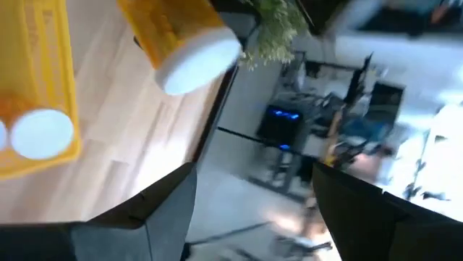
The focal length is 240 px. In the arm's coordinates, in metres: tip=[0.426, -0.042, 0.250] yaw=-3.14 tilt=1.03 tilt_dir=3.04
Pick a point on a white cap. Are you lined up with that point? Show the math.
White cap: at (201, 60)
Where the gripper would land if lowered vertically: (24, 89)
Gap right in the image: about 0.001 m
Gap up in the image: about 0.047 m
Image right, in the arm's axes = (cos(yaw), sin(yaw)) = (cos(-3.14), sin(-3.14)) = (-1.000, -0.002)
Image up, in the arm's axes = (-sin(yaw), cos(yaw)) = (0.002, -1.000)
Move = gap right * image right + gap up * image up = 0.001 * (-1.000, -0.002) + 0.047 * (0.002, -1.000) = (-0.001, -0.047) m
New position = tip + move = (0.426, -0.042) + (-0.001, -0.047) = (0.425, -0.089) m
Distance to move = sqrt((-0.001)^2 + (-0.047)^2) = 0.047 m
Lined up (within 0.02 m)? 0.047 >= 0.02, so no
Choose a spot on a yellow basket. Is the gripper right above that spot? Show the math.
Yellow basket: at (36, 61)
Where the gripper would land if lowered vertically: (24, 89)
Gap right in the image: about 0.017 m
Gap up in the image: about 0.025 m
Image right, in the arm's axes = (cos(yaw), sin(yaw)) = (cos(-3.14), sin(-3.14)) = (-1.000, -0.002)
Image up, in the arm's axes = (-sin(yaw), cos(yaw)) = (0.002, -1.000)
Move = gap right * image right + gap up * image up = 0.017 * (-1.000, -0.002) + 0.025 * (0.002, -1.000) = (-0.017, -0.025) m
New position = tip + move = (0.426, -0.042) + (-0.017, -0.025) = (0.409, -0.067) m
Distance to move = sqrt((-0.017)^2 + (-0.025)^2) = 0.030 m
Lined up (within 0.02 m)? 0.030 >= 0.02, so no
